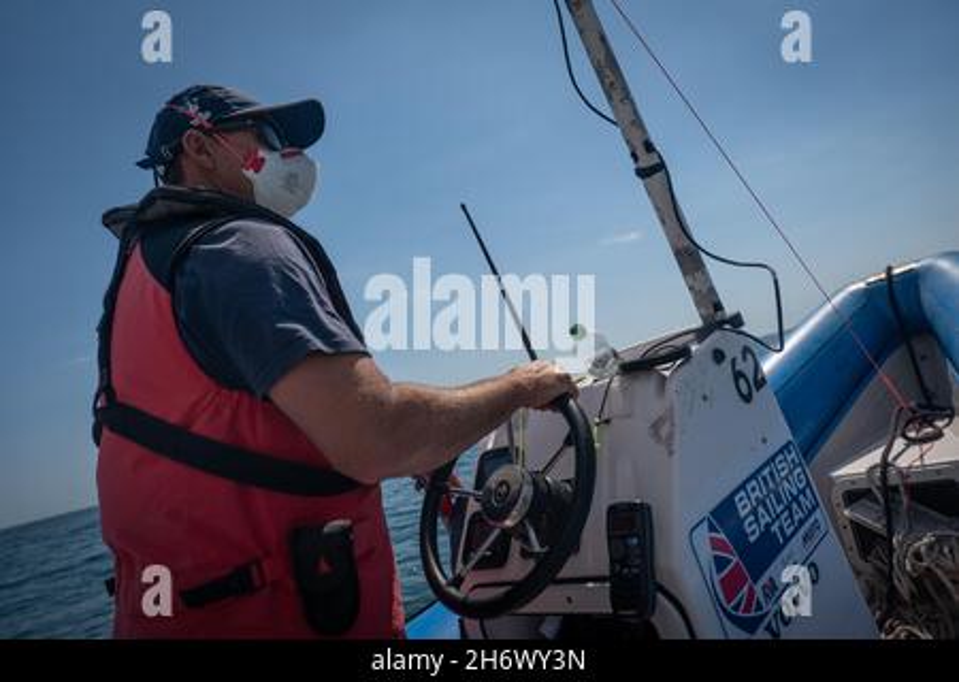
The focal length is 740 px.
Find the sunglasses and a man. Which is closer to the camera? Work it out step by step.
Sunglasses: pixel (261, 133), depth ≈ 122.2 cm
Man: pixel (256, 397), depth ≈ 93.1 cm
Comparison: 93.1 < 122.2
Answer: man
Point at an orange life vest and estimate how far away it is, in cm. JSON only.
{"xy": [218, 465], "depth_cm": 92.8}
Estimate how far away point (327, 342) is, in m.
0.877
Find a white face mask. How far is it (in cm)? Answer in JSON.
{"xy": [282, 180], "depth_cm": 122.0}
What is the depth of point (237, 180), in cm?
119.0
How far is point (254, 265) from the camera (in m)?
0.903
